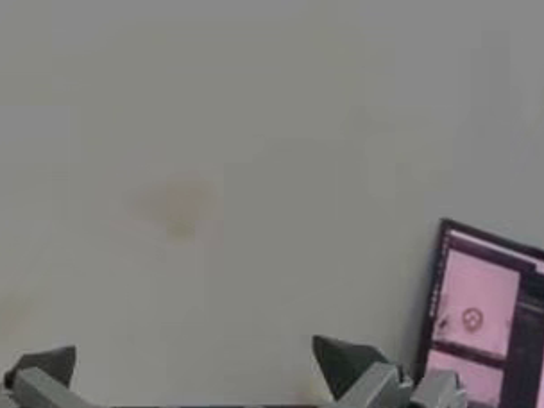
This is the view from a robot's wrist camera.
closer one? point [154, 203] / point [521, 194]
point [154, 203]

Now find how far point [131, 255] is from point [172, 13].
11.5 inches

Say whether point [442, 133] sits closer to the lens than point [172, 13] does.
no

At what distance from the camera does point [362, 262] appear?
30.8 inches

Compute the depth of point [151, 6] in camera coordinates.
27.1 inches

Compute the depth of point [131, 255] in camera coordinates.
26.9 inches

